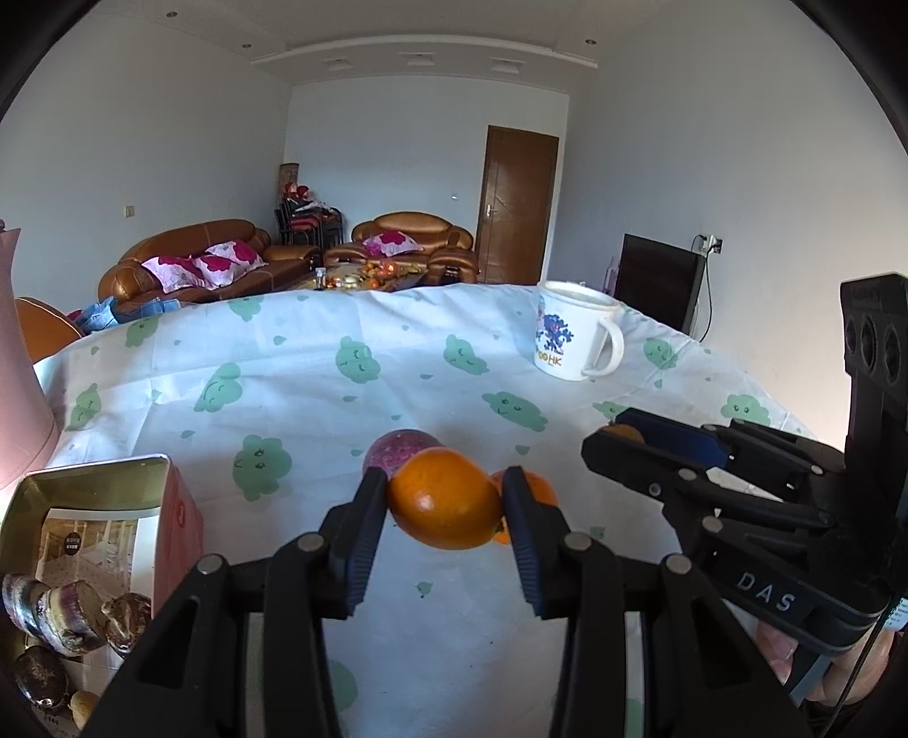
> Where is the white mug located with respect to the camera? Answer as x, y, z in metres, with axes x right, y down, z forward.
(0.138, -0.070, 0.343)
